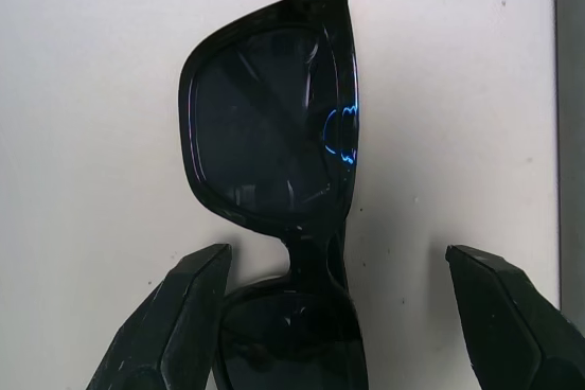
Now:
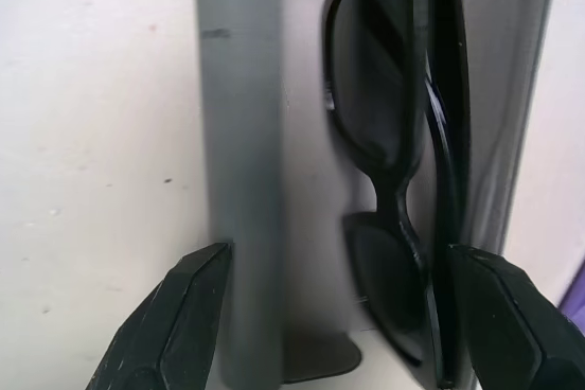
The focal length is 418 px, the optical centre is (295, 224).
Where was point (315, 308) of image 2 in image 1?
out of view
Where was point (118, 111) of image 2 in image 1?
[506, 105]
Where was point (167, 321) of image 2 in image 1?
on the gripper
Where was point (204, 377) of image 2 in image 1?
on the gripper
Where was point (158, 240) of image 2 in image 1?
[532, 224]
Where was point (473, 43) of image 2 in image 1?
out of view
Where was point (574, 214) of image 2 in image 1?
out of view
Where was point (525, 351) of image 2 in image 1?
on the gripper
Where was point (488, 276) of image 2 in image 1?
on the gripper
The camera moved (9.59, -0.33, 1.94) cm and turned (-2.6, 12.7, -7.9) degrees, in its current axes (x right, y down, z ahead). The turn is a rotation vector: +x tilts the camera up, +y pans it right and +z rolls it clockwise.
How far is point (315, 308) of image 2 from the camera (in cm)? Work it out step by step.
Same point in image 1: out of view, so can't triangulate
Depth ≈ 16.6 cm
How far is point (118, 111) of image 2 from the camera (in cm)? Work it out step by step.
Same point in image 1: (506, 105)
Lens distortion: small
With the camera's turn undone = (506, 105) rotated by (2.6, -12.7, 7.9) degrees = (416, 117)
Disparity in x = 416 - 118 = 298 px
Pixels from centre = 416 - 295 = 121 px
Depth = (focal length * move right - pixels from centre * move ahead) / disparity = (418 * 9.59 - 121 * 1.94) / 298 = (4008.62 - 234.74) / 298 = 3773.88 / 298 = 12.7 cm
